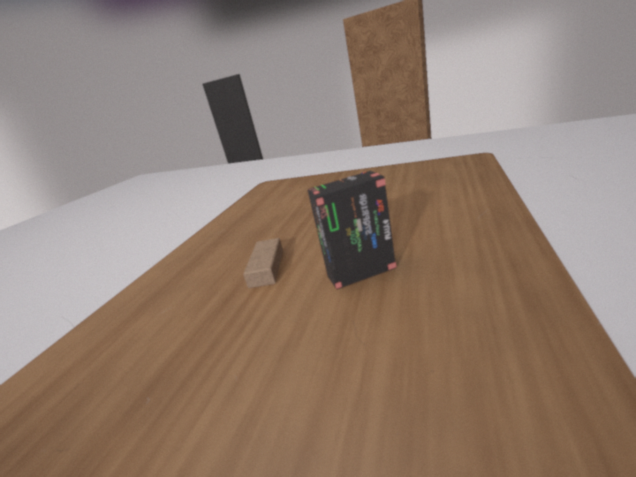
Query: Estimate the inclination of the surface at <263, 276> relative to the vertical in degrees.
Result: 0
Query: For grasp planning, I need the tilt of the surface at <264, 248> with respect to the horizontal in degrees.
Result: 0
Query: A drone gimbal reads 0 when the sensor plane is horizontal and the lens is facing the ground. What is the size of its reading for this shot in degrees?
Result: 65
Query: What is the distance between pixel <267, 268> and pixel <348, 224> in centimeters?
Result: 7
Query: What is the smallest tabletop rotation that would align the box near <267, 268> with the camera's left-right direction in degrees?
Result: 89
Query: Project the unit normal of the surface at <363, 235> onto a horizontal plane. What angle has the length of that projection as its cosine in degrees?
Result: 0
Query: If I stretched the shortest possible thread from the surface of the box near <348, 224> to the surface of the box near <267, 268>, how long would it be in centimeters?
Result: 4
